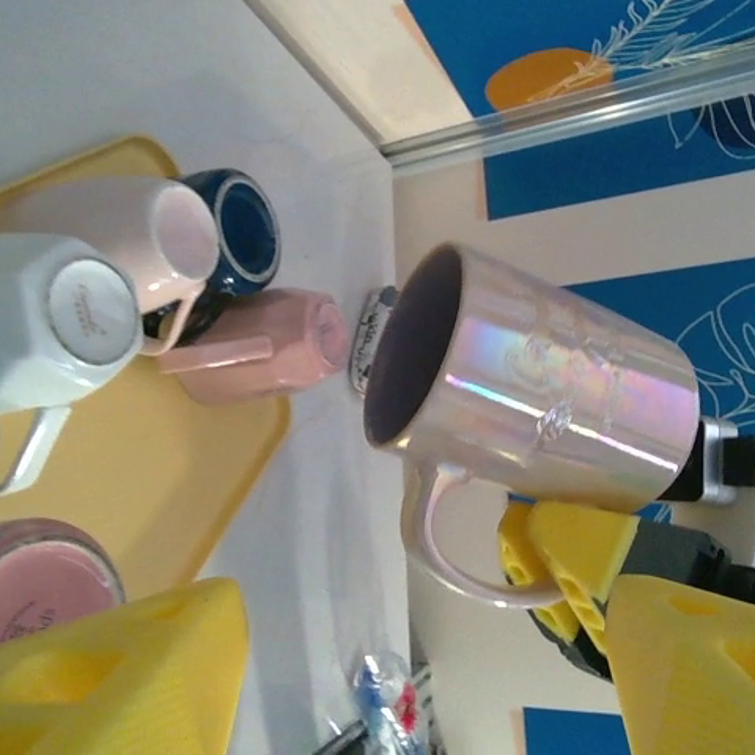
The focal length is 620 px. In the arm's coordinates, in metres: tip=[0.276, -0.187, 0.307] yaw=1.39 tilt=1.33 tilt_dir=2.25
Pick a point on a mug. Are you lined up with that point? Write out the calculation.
Mug: pixel (541, 395)
Where the gripper would land, going straight down: left of the picture
Error right in the picture ≈ 0.115 m
Error up in the picture ≈ 0.072 m
Picture right, in the arm's axes = (cos(yaw), sin(yaw)) = (cos(1.39), sin(1.39)) = (0.180, 0.984)
Picture up, in the arm's axes = (-sin(yaw), cos(yaw)) = (-0.984, 0.180)
Move = error right × picture right + error up × picture up = 0.115 × (0.180, 0.984) + 0.072 × (-0.984, 0.180) = (-0.050, 0.126) m
Target = tip + move = (0.276, -0.187) + (-0.050, 0.126) = (0.226, -0.061) m
Length of the move = √((-0.050)² + 0.126²) = 0.136 m
Lined up (within 0.02 m)? 0.136 ≥ 0.02, so no
